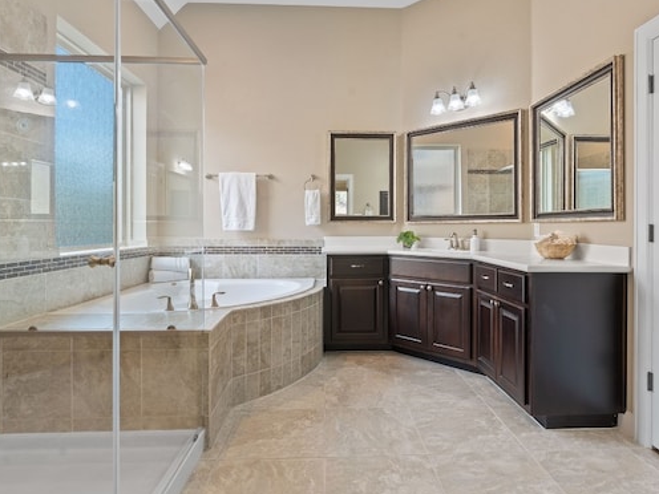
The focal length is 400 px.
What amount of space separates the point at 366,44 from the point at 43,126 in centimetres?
273

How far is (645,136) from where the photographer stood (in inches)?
71.9

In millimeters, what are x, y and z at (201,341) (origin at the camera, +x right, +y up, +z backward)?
(-608, -450, -1945)

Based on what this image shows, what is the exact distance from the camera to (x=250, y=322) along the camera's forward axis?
2.48m

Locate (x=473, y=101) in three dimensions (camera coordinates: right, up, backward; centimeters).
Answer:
(118, 119, -314)

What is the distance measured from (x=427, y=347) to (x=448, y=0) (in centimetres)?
289

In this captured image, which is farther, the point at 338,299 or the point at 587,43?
the point at 338,299

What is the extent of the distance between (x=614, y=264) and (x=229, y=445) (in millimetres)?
2132

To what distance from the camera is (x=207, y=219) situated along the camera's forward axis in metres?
3.68

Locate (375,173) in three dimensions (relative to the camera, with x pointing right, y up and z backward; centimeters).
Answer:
(43, 69, -365)

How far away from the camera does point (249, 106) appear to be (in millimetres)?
3658

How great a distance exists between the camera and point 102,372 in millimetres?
1801

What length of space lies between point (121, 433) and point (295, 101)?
115 inches

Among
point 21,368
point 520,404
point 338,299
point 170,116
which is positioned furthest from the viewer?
point 338,299

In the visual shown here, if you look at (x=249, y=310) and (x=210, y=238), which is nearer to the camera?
(x=249, y=310)

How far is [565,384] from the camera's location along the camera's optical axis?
2.02 metres

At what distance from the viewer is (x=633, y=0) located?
1880 mm

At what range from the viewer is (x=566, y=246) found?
228cm

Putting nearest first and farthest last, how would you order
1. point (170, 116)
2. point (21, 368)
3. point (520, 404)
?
1. point (21, 368)
2. point (520, 404)
3. point (170, 116)

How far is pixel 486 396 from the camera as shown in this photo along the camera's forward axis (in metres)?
2.46

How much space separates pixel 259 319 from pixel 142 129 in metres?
1.31

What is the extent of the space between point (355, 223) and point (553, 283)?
1.94 meters
